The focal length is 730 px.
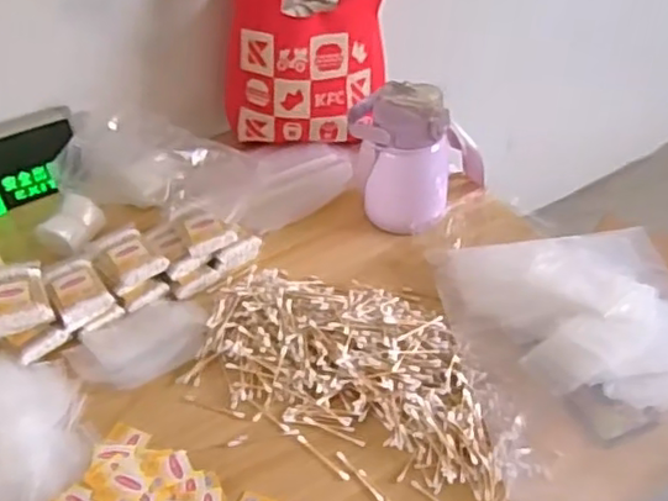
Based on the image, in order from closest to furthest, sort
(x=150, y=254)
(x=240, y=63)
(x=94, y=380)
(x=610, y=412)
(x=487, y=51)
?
(x=610, y=412)
(x=94, y=380)
(x=150, y=254)
(x=240, y=63)
(x=487, y=51)

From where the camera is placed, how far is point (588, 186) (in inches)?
71.74

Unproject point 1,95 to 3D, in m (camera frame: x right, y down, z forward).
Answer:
(-0.403, -0.183, 0.971)

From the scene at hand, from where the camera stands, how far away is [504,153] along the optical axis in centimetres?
173.5

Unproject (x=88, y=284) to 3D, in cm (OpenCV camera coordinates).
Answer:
(-26.6, 4.1, 82.8)

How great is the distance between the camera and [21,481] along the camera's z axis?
2.195ft

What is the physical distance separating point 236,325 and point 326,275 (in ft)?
0.469

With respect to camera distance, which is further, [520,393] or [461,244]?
[461,244]

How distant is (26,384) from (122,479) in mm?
148

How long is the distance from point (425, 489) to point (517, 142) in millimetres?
1216

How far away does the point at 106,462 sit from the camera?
0.706m

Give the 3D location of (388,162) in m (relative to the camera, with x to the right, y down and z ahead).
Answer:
(0.067, -0.101, 0.892)

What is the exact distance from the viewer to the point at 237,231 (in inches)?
35.42

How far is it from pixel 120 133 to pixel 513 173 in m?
1.047

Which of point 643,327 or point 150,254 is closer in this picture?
point 643,327

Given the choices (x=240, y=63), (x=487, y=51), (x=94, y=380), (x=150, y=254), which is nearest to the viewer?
(x=94, y=380)

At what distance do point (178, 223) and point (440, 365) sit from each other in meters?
0.357

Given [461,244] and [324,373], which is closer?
[324,373]

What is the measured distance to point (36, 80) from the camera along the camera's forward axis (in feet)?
3.222

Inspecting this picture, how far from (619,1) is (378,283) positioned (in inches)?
46.16

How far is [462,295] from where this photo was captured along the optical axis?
83.5cm

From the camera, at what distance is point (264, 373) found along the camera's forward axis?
77.1 cm

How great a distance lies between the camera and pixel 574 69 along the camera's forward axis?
173.1cm
